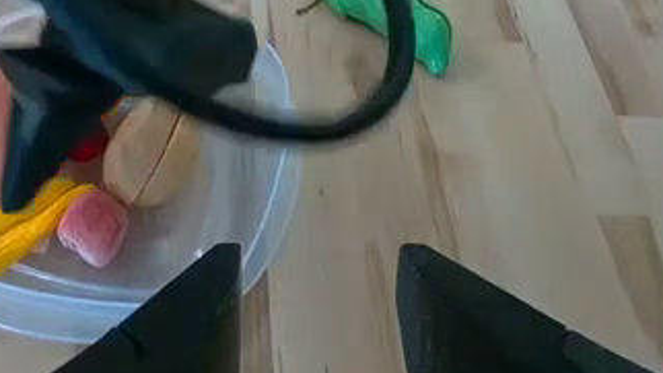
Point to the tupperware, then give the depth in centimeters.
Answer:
[256, 209], 33.4 centimeters

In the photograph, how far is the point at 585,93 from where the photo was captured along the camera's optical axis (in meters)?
0.43

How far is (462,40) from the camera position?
44.0 centimetres

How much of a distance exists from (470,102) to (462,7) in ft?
0.28

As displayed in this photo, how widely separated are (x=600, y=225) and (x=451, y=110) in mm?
103

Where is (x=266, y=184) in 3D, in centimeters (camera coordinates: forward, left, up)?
(34.3, 3.4, 0.1)

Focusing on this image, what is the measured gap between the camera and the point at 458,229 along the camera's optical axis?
1.172 feet

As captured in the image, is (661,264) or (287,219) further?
(661,264)

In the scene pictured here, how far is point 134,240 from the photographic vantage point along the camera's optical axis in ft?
1.01

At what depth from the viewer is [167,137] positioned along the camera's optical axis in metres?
0.29

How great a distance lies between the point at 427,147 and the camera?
38.4 centimetres

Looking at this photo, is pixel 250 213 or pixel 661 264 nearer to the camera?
pixel 250 213

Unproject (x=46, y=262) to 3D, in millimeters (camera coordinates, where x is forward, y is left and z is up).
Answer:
(293, 129, -35)

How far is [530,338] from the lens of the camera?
0.07 m

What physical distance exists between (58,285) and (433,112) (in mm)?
230

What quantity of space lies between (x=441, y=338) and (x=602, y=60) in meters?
0.41

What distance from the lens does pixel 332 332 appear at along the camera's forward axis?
0.31m

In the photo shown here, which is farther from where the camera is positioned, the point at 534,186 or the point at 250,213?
the point at 534,186
